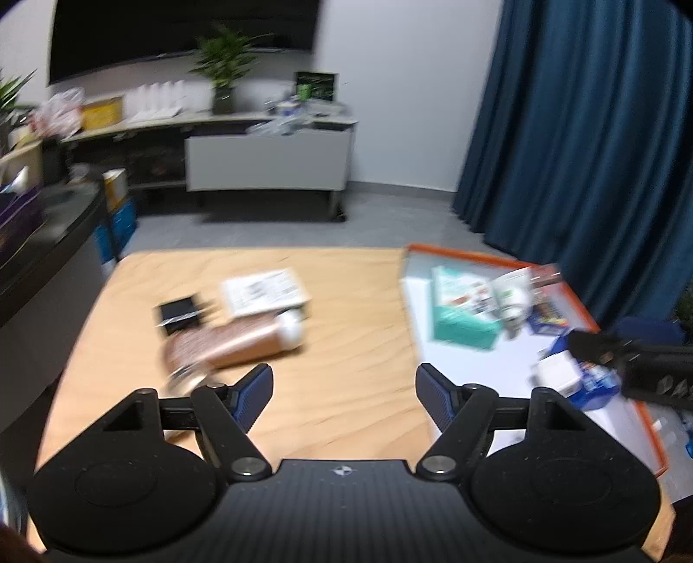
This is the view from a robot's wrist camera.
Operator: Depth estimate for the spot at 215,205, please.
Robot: ~137.4 centimeters.
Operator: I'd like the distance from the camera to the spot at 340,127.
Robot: ~115.9 centimeters.
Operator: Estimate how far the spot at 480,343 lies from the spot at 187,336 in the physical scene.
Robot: ~28.8 centimeters.
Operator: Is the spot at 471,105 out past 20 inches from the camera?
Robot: Yes.
